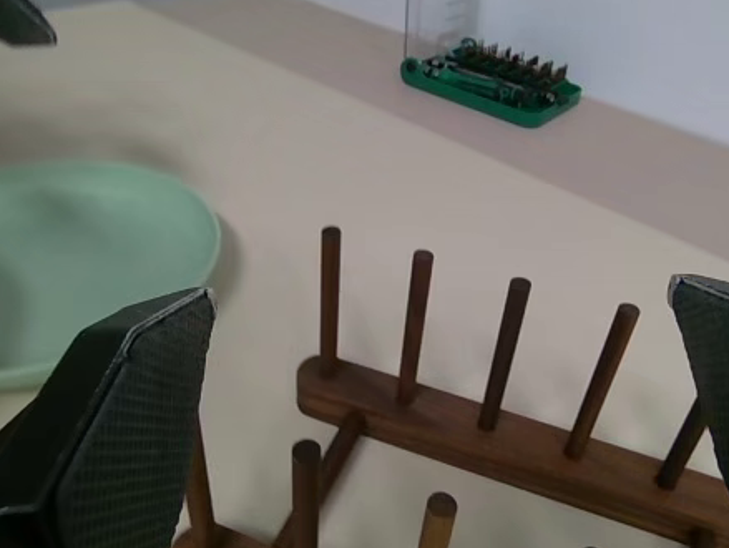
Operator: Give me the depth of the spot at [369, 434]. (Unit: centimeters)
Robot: 28.2 centimeters
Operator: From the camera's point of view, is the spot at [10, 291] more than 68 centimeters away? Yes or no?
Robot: no
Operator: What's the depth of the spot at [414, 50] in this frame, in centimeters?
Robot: 64.0 centimeters
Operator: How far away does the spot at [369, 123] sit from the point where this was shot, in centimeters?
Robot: 55.2 centimeters
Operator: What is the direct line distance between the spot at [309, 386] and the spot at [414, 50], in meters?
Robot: 0.451 meters
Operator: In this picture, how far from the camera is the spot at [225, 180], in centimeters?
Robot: 45.3 centimeters
